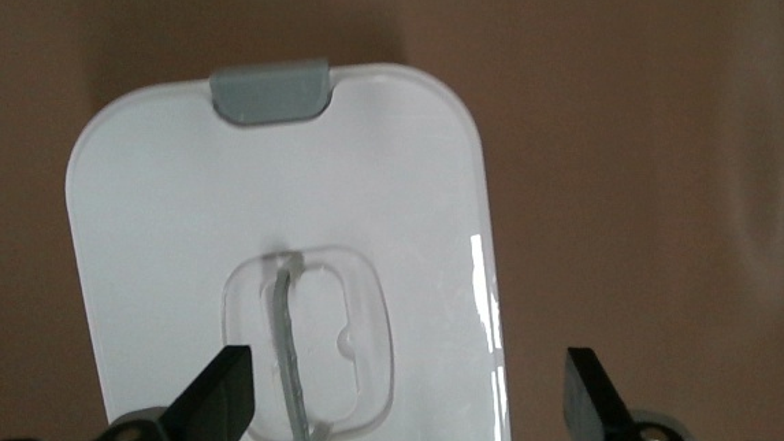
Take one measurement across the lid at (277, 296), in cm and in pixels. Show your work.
Actual span ≈ 23.4 cm
Opposite edges: (86, 314), (495, 276)
Span in pixels = √((495 - 86)² + (314 - 276)²) = 411 px
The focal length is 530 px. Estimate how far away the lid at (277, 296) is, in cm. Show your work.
Depth = focal length · actual span / span in pixels = 530 · 23.4 / 411 = 30.2 cm
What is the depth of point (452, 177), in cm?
31.9
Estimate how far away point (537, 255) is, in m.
0.503
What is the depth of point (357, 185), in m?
0.309
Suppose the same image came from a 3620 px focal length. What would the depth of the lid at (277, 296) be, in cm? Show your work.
Depth = focal length · actual span / span in pixels = 3620 · 23.4 / 411 = 206.1 cm
